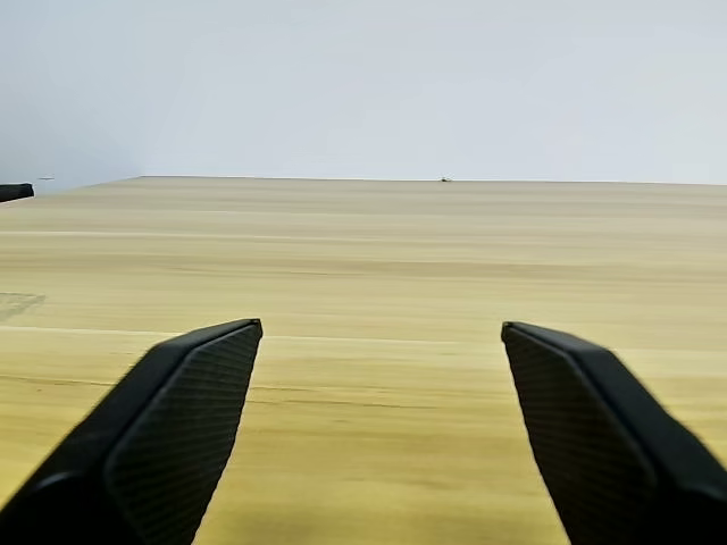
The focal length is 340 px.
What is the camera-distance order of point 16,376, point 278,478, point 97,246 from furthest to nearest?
point 97,246
point 16,376
point 278,478

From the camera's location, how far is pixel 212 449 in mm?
74

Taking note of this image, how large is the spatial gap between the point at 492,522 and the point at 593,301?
196 mm

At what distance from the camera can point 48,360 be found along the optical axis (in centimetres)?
17.3

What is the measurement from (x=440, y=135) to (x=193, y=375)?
0.625 m

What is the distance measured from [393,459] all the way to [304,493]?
33 millimetres

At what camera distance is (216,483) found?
0.076 meters

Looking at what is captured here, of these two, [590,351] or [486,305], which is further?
[486,305]

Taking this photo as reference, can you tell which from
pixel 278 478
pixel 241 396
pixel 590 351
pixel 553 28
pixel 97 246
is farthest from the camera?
pixel 553 28

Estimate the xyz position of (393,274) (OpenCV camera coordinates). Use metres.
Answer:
(0.019, -0.017, 0.279)

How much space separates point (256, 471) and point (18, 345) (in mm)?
166

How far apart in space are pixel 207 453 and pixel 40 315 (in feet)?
0.733

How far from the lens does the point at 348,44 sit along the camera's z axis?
545mm

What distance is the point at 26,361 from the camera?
0.170m

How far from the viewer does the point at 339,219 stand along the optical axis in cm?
41.7

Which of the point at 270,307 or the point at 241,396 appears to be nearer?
the point at 241,396

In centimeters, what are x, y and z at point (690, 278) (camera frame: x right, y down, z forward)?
(26.4, -1.4, 28.3)

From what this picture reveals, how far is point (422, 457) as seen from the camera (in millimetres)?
127

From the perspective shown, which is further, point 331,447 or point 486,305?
point 486,305

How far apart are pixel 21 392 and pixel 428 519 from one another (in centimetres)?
18.2

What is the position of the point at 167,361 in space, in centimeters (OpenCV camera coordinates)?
(-3.8, 1.2, 6.5)

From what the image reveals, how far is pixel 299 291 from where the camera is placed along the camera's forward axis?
9.79 inches

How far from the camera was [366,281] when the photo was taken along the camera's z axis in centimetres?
26.6
